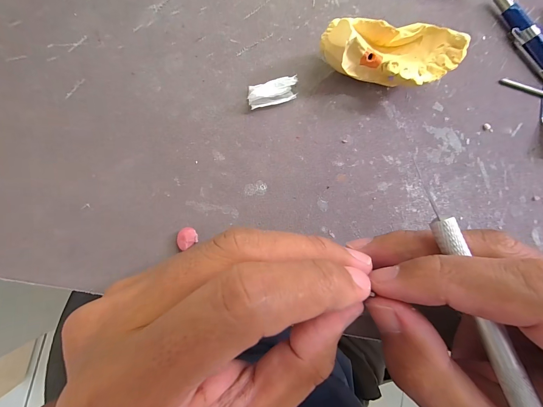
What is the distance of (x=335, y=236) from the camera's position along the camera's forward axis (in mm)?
141

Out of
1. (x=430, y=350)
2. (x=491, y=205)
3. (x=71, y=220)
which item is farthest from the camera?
(x=491, y=205)

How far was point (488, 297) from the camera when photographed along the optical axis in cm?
7.2

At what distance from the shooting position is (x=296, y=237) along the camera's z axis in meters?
0.089

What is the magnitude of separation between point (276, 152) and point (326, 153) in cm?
2.7

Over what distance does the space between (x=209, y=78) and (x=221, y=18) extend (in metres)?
0.036

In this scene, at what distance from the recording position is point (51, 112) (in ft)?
0.430

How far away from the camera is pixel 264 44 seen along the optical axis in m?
0.146

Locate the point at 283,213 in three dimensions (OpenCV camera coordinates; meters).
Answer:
(0.007, 0.005, 0.139)

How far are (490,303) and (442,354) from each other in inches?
1.02

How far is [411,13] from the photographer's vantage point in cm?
15.7

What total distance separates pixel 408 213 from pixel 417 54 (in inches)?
3.28

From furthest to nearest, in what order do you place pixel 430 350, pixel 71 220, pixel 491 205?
1. pixel 491 205
2. pixel 71 220
3. pixel 430 350

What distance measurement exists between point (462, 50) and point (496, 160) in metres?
0.069

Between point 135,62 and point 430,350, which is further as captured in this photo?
point 135,62

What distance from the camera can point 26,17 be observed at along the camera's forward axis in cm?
13.3

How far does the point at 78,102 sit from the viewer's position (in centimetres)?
13.3

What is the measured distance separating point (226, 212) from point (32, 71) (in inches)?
4.72

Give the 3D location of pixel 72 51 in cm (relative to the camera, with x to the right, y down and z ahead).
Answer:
(-10.3, -7.8, 13.5)

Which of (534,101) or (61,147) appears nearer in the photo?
(61,147)

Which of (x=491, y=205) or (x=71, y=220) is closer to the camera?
(x=71, y=220)

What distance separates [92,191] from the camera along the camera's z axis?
0.427 ft

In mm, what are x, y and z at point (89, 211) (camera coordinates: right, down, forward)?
(-90, 4, 129)
